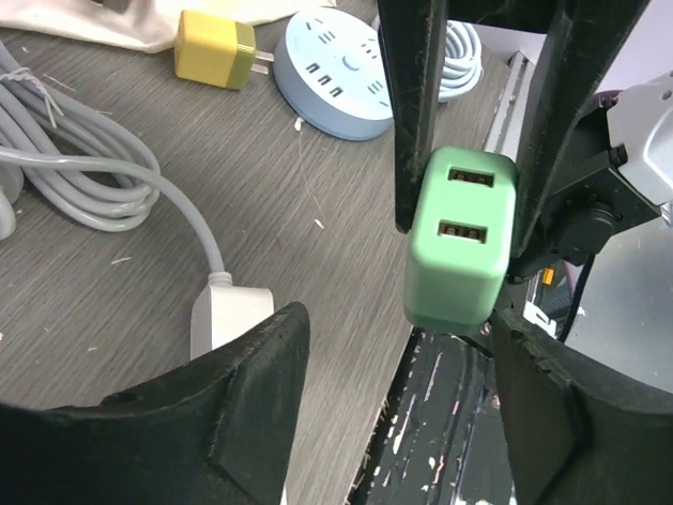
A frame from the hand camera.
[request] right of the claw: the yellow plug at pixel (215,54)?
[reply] Nope
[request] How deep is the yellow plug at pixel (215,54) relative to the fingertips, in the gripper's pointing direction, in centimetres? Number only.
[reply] 20.7
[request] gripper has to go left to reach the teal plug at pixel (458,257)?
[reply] Nope
